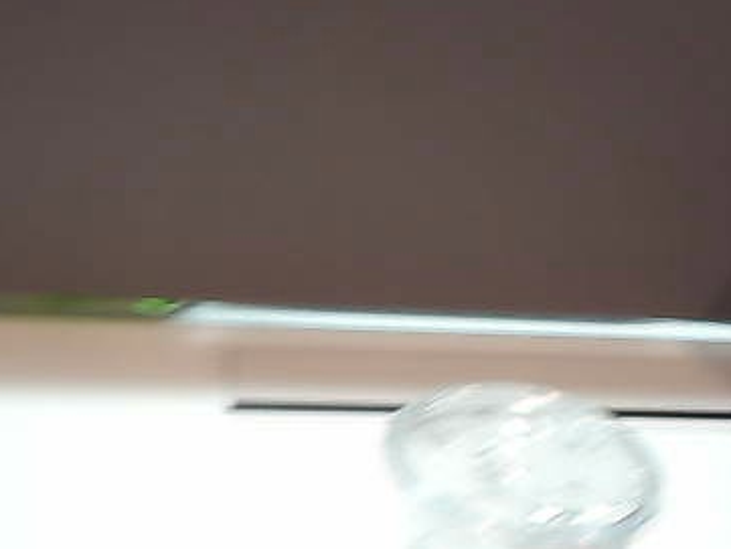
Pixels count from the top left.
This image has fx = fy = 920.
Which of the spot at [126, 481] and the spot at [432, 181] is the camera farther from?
That's the spot at [432, 181].
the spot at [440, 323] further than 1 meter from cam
no
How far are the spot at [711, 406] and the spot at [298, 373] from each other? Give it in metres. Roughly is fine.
Approximately 0.31 meters.
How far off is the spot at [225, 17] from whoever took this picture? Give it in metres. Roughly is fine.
Estimated at 0.64 meters.
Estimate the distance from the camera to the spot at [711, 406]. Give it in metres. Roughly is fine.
0.67 meters, roughly.
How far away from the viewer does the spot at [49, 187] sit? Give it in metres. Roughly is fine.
About 0.68 meters from the camera.
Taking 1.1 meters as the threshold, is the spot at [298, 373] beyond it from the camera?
no
